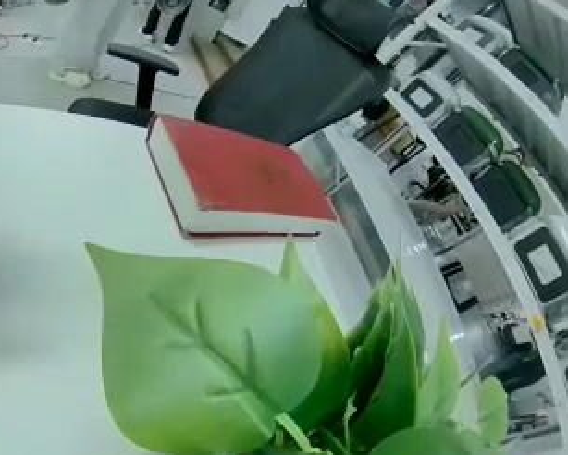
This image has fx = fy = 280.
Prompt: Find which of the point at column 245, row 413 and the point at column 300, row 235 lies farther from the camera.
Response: The point at column 300, row 235.

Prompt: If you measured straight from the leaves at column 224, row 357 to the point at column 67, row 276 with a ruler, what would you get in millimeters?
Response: 203 mm.

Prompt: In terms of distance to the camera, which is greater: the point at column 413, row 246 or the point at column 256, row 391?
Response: The point at column 413, row 246.

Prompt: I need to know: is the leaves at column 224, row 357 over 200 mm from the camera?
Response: Nope.

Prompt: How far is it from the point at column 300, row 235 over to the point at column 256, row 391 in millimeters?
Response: 397 mm.

